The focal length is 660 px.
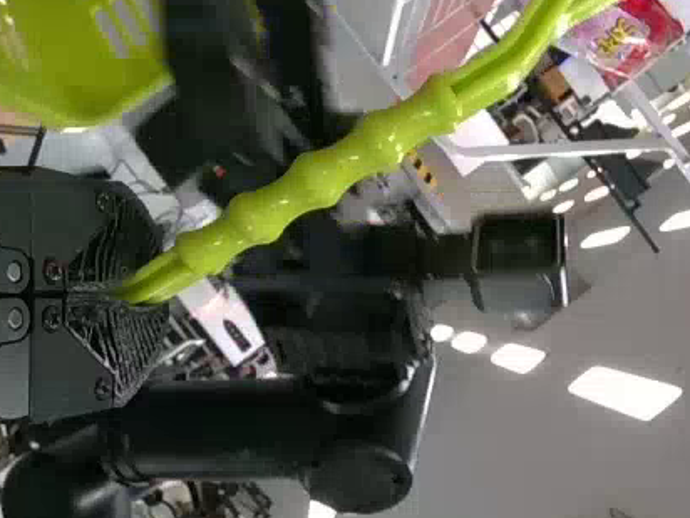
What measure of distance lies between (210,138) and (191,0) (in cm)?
4.9

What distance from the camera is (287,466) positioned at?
439 millimetres

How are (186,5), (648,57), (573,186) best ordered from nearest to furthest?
(186,5) → (648,57) → (573,186)

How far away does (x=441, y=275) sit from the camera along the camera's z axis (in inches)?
12.95

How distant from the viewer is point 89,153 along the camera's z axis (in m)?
2.70

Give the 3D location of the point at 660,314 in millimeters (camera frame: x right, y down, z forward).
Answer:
(2150, 376, 4324)

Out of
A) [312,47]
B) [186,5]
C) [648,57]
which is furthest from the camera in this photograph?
[648,57]

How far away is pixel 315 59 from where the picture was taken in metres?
0.30

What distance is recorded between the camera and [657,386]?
3.50m

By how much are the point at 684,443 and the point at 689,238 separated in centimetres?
276.5

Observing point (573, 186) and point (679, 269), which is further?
point (573, 186)

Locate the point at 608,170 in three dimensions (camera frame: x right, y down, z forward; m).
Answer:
(1.929, -0.649, 4.724)

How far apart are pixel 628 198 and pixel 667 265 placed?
68.6cm

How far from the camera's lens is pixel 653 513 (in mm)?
2593

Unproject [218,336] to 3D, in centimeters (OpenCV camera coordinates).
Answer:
(-124.4, 77.2, 659.4)

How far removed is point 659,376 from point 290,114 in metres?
3.85

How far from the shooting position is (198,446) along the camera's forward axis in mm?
459

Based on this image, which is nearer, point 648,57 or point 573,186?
point 648,57

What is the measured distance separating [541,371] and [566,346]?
30.7 cm

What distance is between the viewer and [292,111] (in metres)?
0.29

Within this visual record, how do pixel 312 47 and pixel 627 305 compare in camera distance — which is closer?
pixel 312 47

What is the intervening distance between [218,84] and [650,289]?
5166 mm

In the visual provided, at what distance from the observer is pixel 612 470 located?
3096 millimetres
